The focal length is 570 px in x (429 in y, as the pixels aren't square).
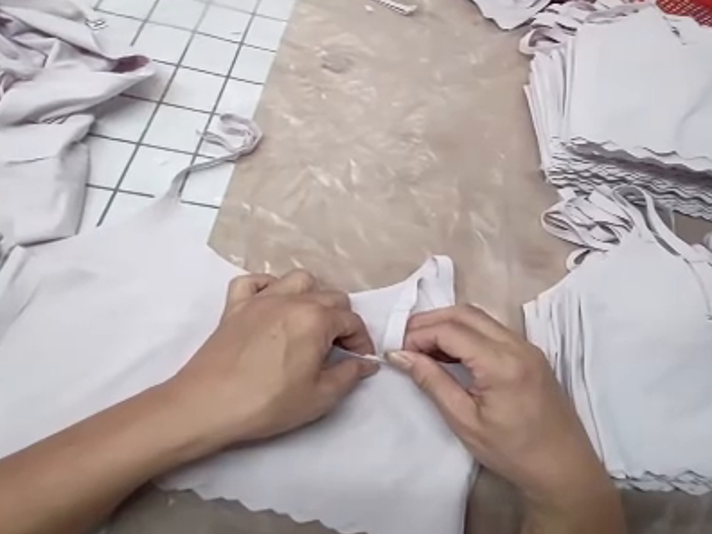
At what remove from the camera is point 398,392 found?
369 millimetres

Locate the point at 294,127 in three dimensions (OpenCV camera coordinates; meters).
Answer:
(-0.046, -0.139, 0.410)

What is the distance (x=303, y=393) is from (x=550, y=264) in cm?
23.6

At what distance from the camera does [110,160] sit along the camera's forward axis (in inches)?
14.43

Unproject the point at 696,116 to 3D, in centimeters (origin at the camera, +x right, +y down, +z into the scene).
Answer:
(26.4, -15.4, 41.7)

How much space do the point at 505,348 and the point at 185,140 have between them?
270mm

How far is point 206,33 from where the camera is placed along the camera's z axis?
0.415 m

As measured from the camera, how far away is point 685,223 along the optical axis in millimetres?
502

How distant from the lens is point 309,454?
342 mm

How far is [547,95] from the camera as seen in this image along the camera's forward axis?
1.444 feet

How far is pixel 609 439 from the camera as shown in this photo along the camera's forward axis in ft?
1.149

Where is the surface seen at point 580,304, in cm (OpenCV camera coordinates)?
(14.1, 2.8, 37.0)

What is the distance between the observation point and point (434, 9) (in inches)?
19.77

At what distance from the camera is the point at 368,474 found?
1.141ft

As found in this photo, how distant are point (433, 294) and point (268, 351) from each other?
0.454 ft
